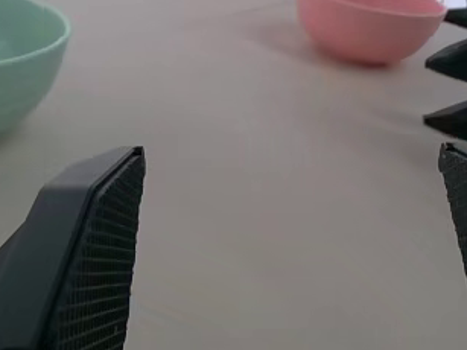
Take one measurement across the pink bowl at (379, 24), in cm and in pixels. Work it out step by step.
Real span ≈ 11.2 cm
Edge pixels: (297, 7), (430, 35)
Span in pixels = sqrt((430 - 297)^2 + (35 - 7)^2) = 136 px
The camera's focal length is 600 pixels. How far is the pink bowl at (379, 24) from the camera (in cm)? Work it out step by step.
Distance = focal length * real span / span in pixels = 600 * 11.2 / 136 = 49.4 cm
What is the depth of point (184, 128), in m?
0.35
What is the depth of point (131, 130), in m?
0.34
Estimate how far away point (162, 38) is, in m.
0.50
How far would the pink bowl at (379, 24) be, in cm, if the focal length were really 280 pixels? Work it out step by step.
Distance = focal length * real span / span in pixels = 280 * 11.2 / 136 = 23.1 cm
